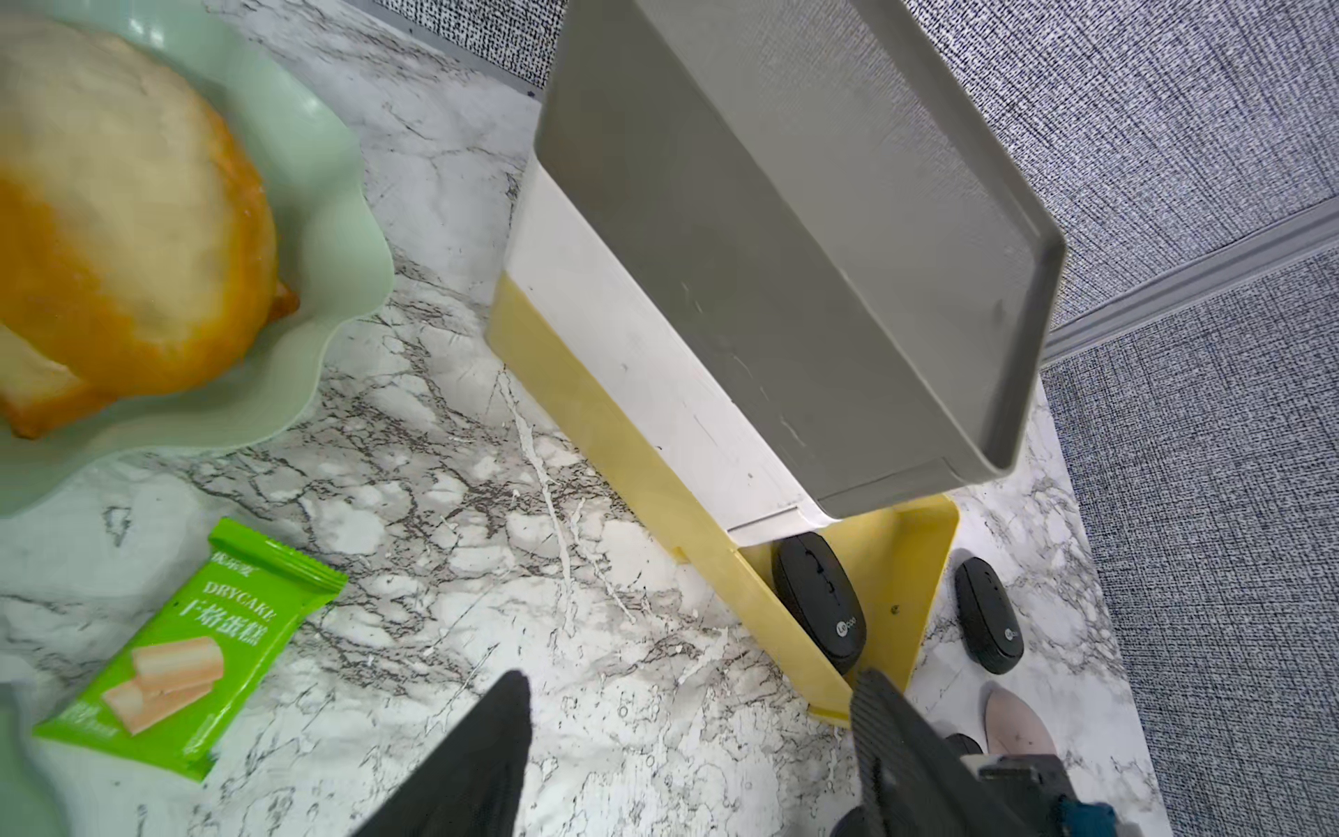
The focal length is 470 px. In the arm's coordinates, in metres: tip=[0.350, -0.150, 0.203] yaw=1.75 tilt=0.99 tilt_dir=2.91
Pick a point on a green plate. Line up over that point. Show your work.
Green plate: at (337, 268)
Spot straight below the gripper: (490, 655)
Gap right in the picture ≈ -0.104 m
Gap up in the picture ≈ 0.163 m
Picture right, in the arm's axes = (cos(yaw), sin(yaw)) = (cos(1.75), sin(1.75)) = (-0.178, 0.984)
Picture up, in the arm's axes = (-sin(yaw), cos(yaw)) = (-0.984, -0.178)
Move = gap right · picture right + gap up · picture up = -0.104 · (-0.178, 0.984) + 0.163 · (-0.984, -0.178) = (-0.142, -0.131) m
New position = tip + move = (0.350, -0.150) + (-0.142, -0.131) = (0.208, -0.281) m
Distance to move = √((-0.142)² + (-0.131)²) = 0.193 m
Lined up to begin with (within 0.02 m)? 0.193 ≥ 0.02, so no
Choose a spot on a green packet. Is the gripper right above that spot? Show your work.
Green packet: at (164, 699)
Spot straight below the gripper: (490, 655)
Gap right in the picture ≈ -0.119 m
Gap up in the picture ≈ -0.011 m
Picture right, in the arm's axes = (cos(yaw), sin(yaw)) = (cos(1.75), sin(1.75)) = (-0.178, 0.984)
Picture up, in the arm's axes = (-sin(yaw), cos(yaw)) = (-0.984, -0.178)
Move = gap right · picture right + gap up · picture up = -0.119 · (-0.178, 0.984) + (-0.011) · (-0.984, -0.178) = (0.032, -0.115) m
New position = tip + move = (0.350, -0.150) + (0.032, -0.115) = (0.382, -0.265) m
Distance to move = √(0.032² + (-0.115)²) = 0.119 m
Lined up (within 0.02 m)? 0.119 ≥ 0.02, so no
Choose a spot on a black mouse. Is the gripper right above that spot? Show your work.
Black mouse: at (992, 635)
Spot straight below the gripper: (490, 655)
Gap right in the picture ≈ 0.418 m
Gap up in the picture ≈ 0.007 m
Picture right, in the arm's axes = (cos(yaw), sin(yaw)) = (cos(1.75), sin(1.75)) = (-0.178, 0.984)
Picture up, in the arm's axes = (-sin(yaw), cos(yaw)) = (-0.984, -0.178)
Move = gap right · picture right + gap up · picture up = 0.418 · (-0.178, 0.984) + 0.007 · (-0.984, -0.178) = (-0.081, 0.410) m
New position = tip + move = (0.350, -0.150) + (-0.081, 0.410) = (0.269, 0.260) m
Distance to move = √((-0.081)² + 0.410²) = 0.418 m
Lined up (within 0.02 m)? 0.418 ≥ 0.02, so no
